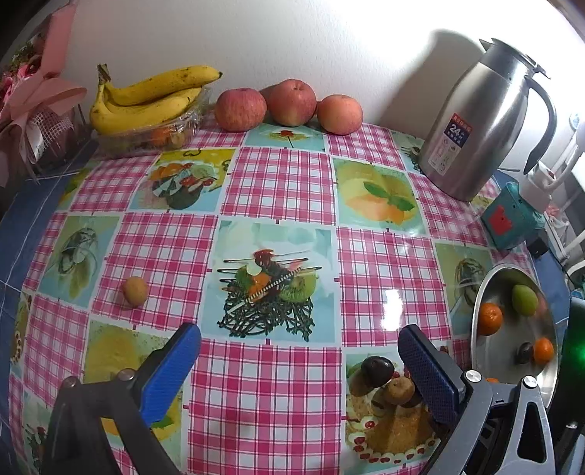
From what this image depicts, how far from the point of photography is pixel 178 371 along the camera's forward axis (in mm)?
80

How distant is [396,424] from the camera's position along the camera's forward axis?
0.142 m

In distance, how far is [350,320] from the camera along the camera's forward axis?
0.639ft

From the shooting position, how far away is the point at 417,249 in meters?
0.245

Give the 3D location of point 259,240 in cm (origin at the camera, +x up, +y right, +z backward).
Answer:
(-0.3, -3.2, -23.0)

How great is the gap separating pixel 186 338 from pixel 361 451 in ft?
0.556

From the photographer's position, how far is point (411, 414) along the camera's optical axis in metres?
0.147

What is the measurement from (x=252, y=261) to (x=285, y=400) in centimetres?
12.6

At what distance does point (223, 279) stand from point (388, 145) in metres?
0.339

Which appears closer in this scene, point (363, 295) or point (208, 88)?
point (363, 295)

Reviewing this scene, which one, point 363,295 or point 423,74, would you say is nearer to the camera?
point 363,295

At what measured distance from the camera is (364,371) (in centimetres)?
16.1

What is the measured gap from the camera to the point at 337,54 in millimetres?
296

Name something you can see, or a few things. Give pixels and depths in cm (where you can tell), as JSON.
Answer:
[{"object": "pink bouquet", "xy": [30, 98]}, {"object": "teal box", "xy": [512, 218]}, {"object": "steel jug", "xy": [483, 118]}, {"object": "small yellow-brown fruit", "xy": [135, 290], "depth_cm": 16.8}, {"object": "dark plum", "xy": [378, 370], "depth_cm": 15.5}, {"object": "brown fruit", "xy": [399, 390], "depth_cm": 14.6}]

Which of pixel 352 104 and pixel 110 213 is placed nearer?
pixel 110 213

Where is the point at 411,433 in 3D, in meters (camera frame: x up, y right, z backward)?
(-0.171, 0.105, -0.136)

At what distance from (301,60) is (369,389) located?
1.457 feet

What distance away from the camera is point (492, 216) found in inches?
10.55
